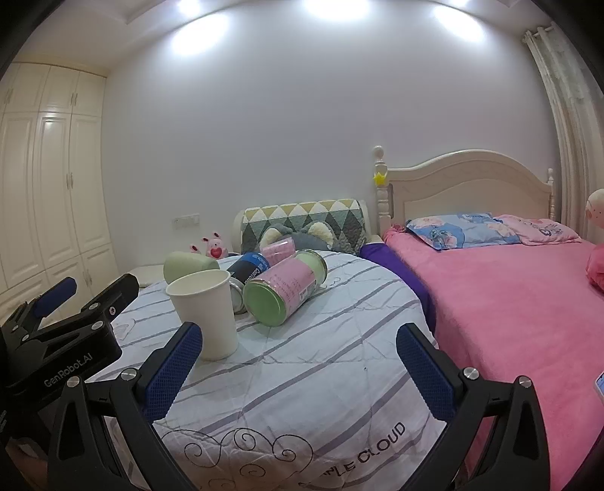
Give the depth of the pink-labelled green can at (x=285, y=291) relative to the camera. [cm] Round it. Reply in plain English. The pink-labelled green can at (x=285, y=291) appears at a camera distance of 28 cm.
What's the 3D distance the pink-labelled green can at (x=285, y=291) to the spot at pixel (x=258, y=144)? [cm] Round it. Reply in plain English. The pink-labelled green can at (x=285, y=291) and the spot at pixel (x=258, y=144) sit about 124 cm from each other.
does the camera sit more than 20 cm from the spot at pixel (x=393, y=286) yes
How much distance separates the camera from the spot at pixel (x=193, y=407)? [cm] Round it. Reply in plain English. The distance from the camera to the spot at pixel (x=193, y=407) is 16 cm.
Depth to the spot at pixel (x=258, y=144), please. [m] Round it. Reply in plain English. The spot at pixel (x=258, y=144) appears at a camera distance of 1.27 m.
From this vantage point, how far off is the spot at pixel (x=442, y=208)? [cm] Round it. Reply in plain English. From where the picture was taken, the spot at pixel (x=442, y=208) is about 123 cm away.
